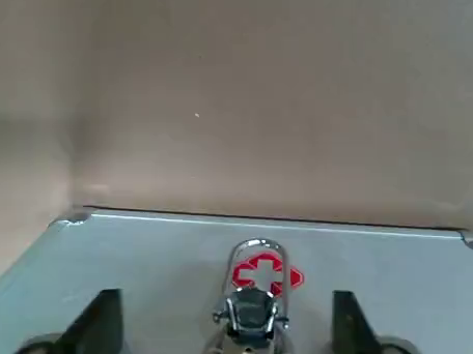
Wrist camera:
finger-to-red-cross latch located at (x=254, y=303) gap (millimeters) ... 21
